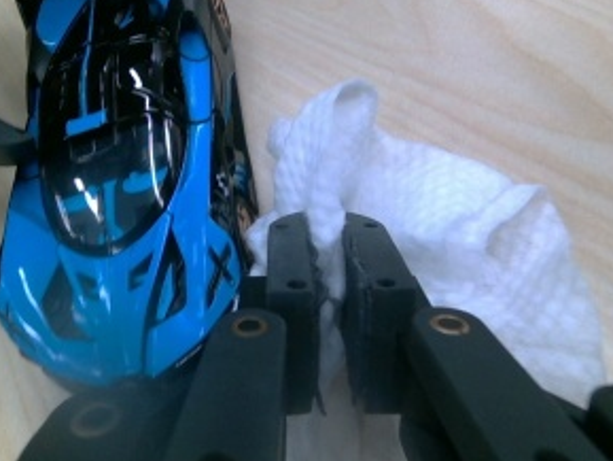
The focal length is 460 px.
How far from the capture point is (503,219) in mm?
96

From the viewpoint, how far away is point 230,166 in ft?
0.396

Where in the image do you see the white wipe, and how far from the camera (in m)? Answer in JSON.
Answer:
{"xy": [461, 247], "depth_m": 0.094}

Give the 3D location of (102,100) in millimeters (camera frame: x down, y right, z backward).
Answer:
(-33, -53, -116)

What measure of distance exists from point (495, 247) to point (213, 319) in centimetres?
6.2

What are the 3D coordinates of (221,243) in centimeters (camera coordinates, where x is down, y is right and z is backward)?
(0.3, -2.0, -10.5)

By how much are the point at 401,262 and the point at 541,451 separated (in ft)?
0.116

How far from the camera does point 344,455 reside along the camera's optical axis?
0.089 metres

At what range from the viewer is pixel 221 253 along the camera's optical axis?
0.105m

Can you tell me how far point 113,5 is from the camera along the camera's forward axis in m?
0.137

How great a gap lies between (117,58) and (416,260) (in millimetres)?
94

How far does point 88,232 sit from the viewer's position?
112mm

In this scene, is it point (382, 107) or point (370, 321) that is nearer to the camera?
point (370, 321)

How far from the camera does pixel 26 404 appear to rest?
12.3cm

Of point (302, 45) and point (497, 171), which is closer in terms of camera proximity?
point (497, 171)

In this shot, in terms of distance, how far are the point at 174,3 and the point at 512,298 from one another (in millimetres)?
122

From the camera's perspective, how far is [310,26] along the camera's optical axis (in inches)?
6.22

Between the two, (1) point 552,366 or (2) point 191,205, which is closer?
(1) point 552,366
